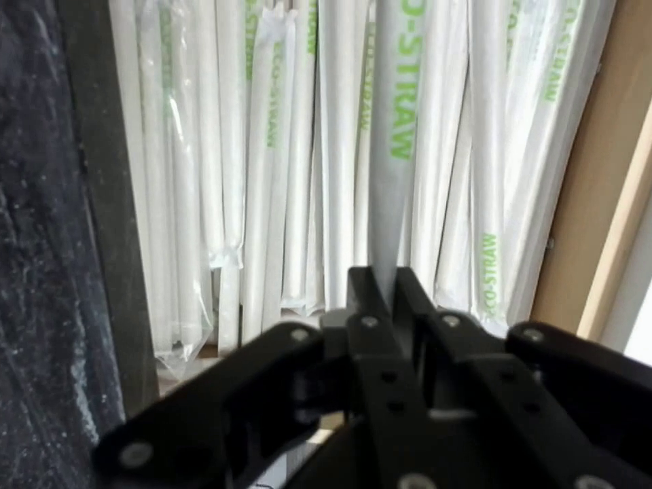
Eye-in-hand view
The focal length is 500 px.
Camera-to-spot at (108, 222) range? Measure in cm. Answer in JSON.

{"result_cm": 19.0}

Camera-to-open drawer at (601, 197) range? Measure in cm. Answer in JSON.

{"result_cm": 25.8}

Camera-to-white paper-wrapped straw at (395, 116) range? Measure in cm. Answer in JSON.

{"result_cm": 13.2}

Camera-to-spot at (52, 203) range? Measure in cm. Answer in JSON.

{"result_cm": 17.6}

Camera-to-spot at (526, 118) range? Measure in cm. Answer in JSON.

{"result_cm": 27.7}

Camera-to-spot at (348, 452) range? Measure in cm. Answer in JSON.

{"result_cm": 8.6}

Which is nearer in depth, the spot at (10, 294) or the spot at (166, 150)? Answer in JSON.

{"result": "spot at (10, 294)"}

